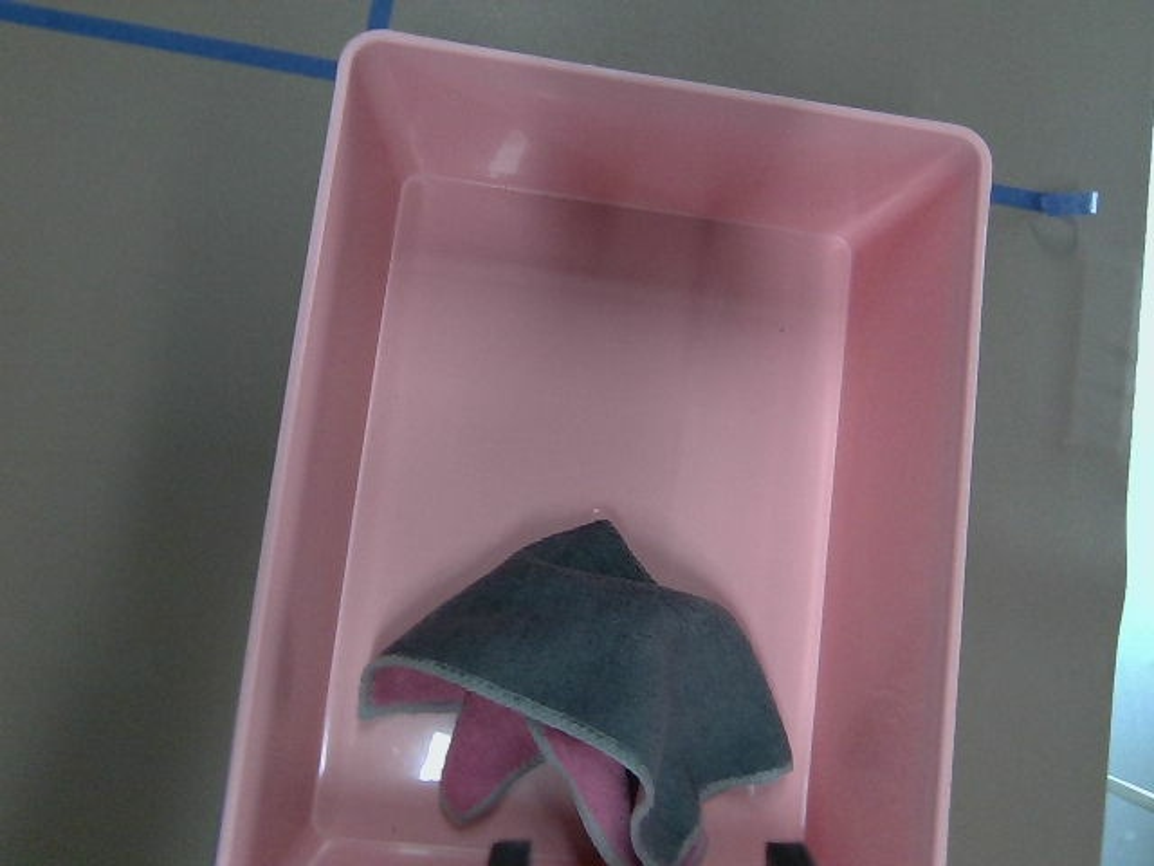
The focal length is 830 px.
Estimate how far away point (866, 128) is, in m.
0.32
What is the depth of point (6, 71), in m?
0.39
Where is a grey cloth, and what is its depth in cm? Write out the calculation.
Pixel: (567, 635)
Edge pixels: (468, 588), (730, 785)
Apparent span = sqrt((730 - 468)^2 + (785 - 588)^2) = 328 px
Real span: about 13.1 cm
Depth = focal length * real span / apparent span = 830 * 13.1 / 328 = 33.1 cm
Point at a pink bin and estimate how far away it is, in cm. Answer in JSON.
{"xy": [659, 305], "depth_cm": 40.3}
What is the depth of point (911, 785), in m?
0.31
